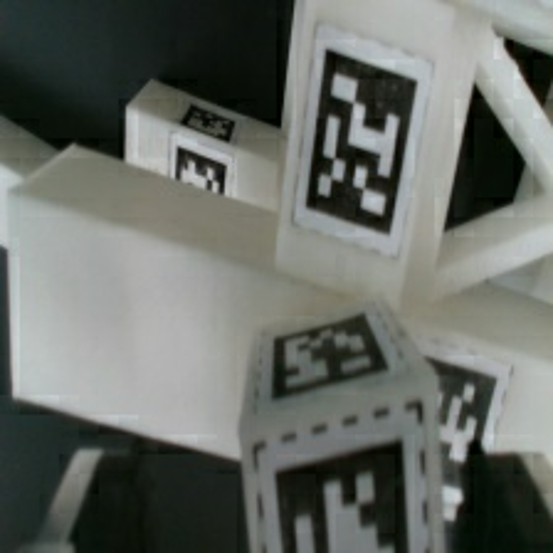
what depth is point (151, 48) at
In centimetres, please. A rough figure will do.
approximately 17 centimetres

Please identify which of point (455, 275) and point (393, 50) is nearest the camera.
point (393, 50)

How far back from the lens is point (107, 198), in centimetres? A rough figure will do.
approximately 9 centimetres

